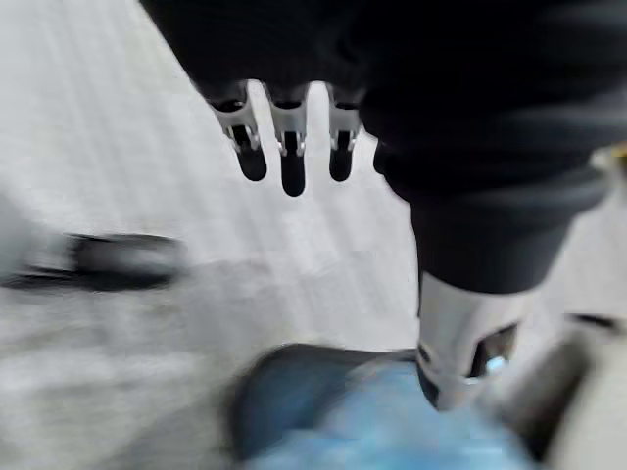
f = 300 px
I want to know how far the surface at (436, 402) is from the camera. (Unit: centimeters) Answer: about 8.5 centimeters
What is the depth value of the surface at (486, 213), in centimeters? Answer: about 4.8 centimeters
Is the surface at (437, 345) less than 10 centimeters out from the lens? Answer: yes
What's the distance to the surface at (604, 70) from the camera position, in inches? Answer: about 1.5 inches
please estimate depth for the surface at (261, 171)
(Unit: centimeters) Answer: about 17.6 centimeters
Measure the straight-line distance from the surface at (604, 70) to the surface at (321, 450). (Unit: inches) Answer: about 7.4 inches
